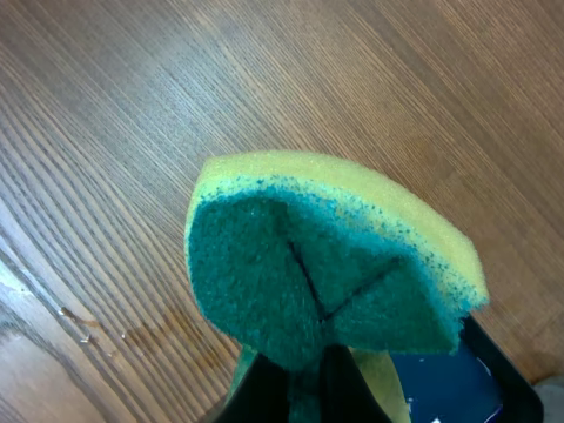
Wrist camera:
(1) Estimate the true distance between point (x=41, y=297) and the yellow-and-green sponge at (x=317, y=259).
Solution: 27.8 cm
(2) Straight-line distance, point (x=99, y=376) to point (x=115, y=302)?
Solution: 5.4 cm
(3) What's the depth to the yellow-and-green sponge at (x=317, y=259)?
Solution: 7.4 cm
